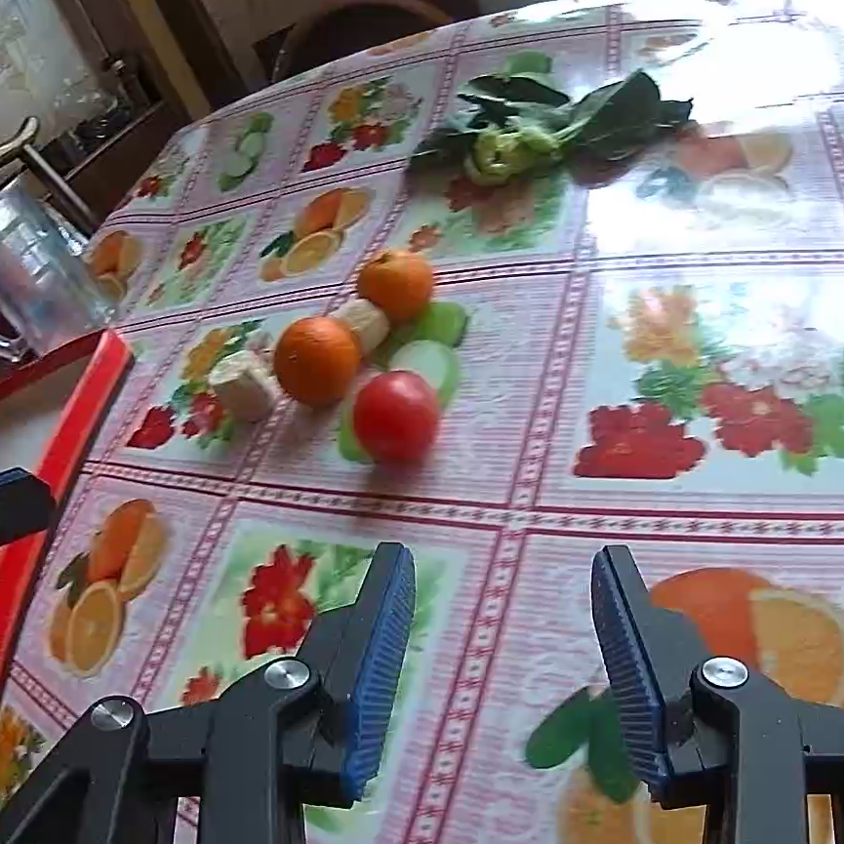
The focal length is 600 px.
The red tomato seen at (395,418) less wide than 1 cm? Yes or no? no
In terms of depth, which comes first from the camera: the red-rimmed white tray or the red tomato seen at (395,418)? the red tomato
